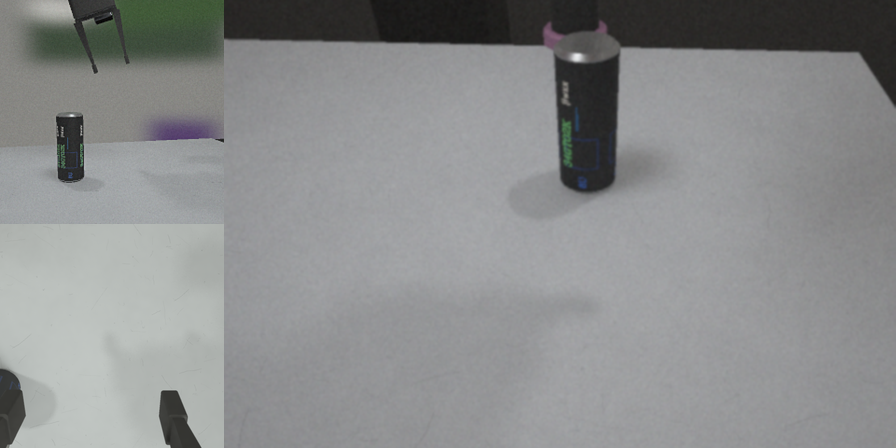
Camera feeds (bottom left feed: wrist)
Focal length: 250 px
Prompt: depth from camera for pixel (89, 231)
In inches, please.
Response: 12.7 in, roughly.

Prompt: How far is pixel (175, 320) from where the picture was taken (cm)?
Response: It's about 37.8 cm away.

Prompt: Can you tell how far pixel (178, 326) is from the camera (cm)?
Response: Depth: 38.1 cm.

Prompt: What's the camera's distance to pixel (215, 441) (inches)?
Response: It's roughly 17.4 in from the lens.

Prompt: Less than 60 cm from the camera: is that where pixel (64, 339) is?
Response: Yes.

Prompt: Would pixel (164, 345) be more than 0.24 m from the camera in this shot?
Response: Yes.

